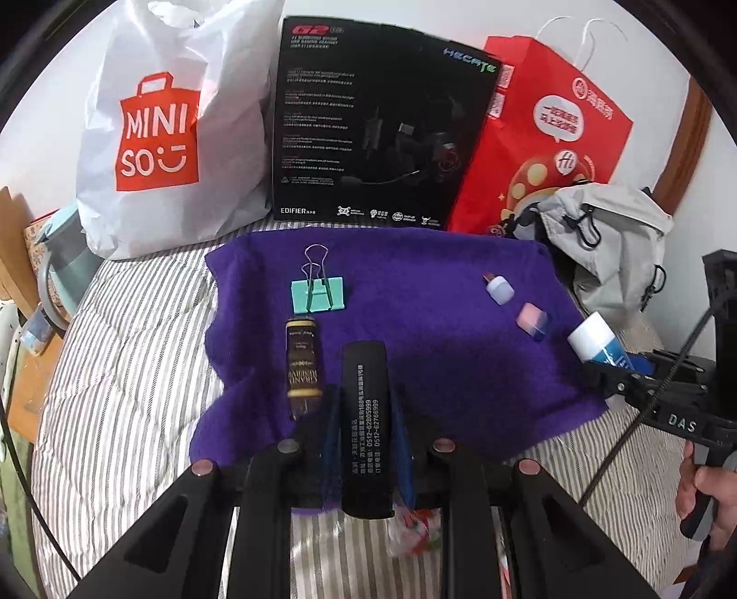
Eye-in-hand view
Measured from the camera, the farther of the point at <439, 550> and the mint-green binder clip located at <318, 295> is the mint-green binder clip located at <318, 295>.
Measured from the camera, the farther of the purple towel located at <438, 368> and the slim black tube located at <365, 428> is the purple towel.
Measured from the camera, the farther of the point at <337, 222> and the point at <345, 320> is the point at <337, 222>.
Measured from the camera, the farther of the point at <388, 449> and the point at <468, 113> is the point at <468, 113>.
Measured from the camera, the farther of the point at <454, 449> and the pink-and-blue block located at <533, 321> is the pink-and-blue block located at <533, 321>.
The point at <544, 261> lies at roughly 28.4 centimetres from the camera.
